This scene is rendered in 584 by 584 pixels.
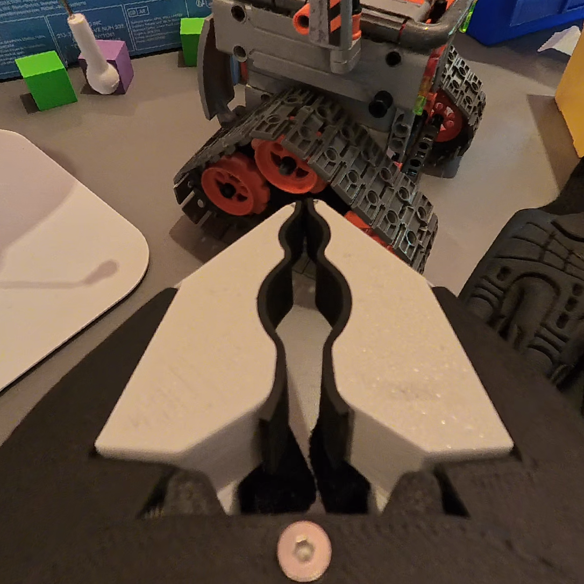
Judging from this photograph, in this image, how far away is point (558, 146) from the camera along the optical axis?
28.4 centimetres

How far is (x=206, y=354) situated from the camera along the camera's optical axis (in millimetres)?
81

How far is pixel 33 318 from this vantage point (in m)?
0.20

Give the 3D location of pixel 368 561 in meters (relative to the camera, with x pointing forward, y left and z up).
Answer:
(0.051, -0.009, -0.030)

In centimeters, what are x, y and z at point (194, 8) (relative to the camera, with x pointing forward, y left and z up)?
(31.5, 7.4, 21.8)

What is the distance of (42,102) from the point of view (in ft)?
0.93

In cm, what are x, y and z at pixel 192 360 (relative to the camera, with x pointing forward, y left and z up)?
(8.0, 1.8, -1.2)

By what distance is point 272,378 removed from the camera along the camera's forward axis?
0.08 m

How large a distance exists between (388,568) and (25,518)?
4.6 centimetres

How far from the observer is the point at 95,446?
68mm

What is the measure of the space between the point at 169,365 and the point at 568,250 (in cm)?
20.5

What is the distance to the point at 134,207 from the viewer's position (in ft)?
0.80

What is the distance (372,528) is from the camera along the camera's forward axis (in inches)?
2.12

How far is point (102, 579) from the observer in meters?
0.05
